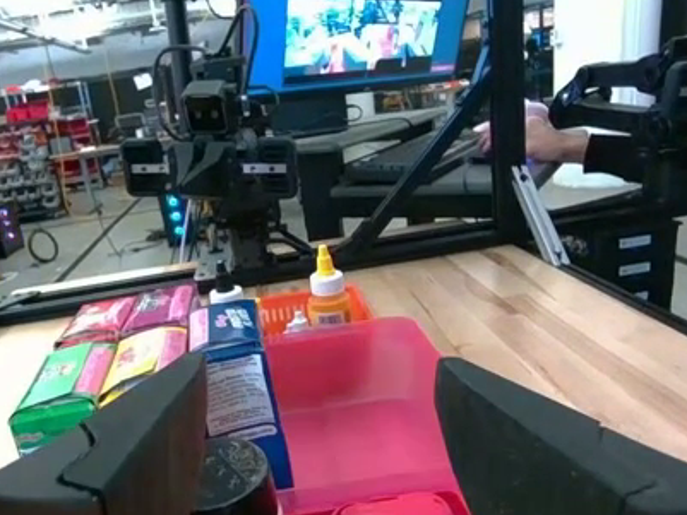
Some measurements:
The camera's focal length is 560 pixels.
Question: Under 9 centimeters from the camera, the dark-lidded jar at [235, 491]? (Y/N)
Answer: N

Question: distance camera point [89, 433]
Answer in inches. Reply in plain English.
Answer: The camera sees point [89, 433] at a depth of 2.6 inches.

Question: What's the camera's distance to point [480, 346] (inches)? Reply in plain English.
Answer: The range from the camera to point [480, 346] is 15.5 inches.

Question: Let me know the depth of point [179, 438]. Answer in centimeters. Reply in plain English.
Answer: Point [179, 438] sits 8.1 centimeters from the camera.

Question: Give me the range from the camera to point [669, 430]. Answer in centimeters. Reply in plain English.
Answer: Point [669, 430] sits 31.0 centimeters from the camera.

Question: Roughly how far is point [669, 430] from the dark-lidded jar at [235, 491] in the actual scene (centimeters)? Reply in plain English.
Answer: A string stretched from point [669, 430] to the dark-lidded jar at [235, 491] would measure 25.0 centimeters.

